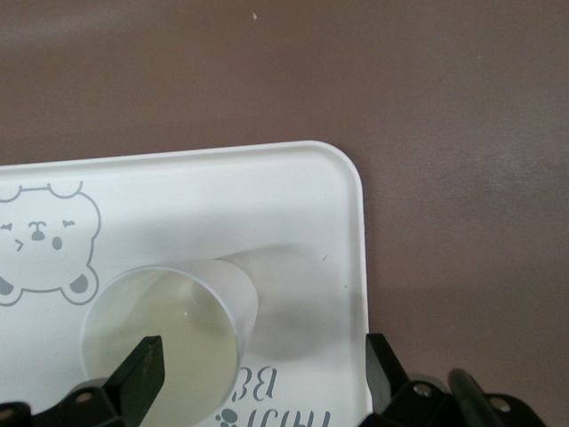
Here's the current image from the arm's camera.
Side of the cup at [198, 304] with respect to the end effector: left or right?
left

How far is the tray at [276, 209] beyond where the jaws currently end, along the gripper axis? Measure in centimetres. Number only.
7.1

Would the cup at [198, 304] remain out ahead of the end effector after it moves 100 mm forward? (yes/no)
no

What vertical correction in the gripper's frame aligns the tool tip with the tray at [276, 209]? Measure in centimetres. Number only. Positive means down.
-5.6

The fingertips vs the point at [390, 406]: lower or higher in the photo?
higher

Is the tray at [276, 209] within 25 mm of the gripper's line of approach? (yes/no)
no

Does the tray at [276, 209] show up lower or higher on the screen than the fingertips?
higher

